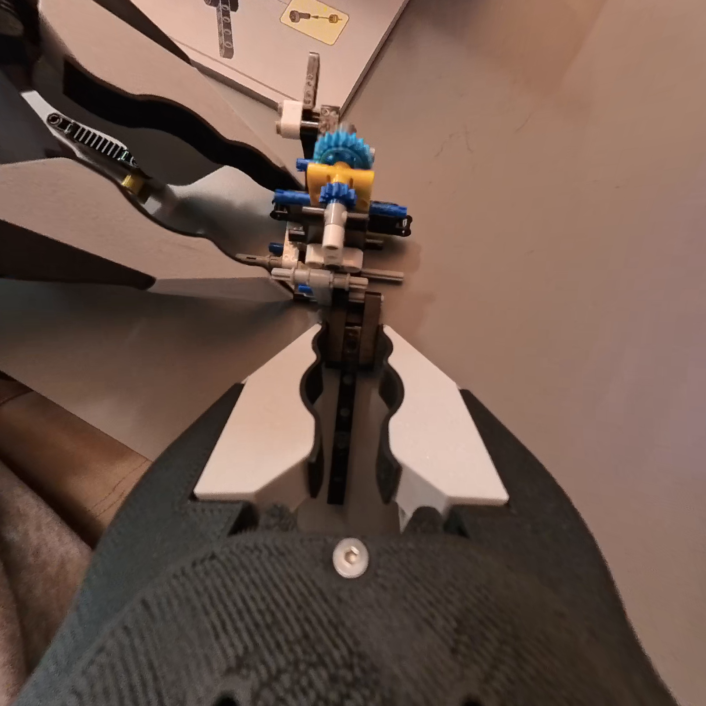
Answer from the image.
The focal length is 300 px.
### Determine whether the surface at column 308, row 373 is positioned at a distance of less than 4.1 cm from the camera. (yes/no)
No

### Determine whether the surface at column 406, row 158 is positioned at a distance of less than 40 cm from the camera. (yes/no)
Yes

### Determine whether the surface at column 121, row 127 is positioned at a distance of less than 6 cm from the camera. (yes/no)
No

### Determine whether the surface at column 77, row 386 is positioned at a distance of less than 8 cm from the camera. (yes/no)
No

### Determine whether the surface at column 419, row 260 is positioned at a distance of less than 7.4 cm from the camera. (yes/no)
No

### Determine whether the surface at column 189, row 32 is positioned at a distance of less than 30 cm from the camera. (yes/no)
Yes

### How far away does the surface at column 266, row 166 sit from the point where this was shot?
13.2 cm

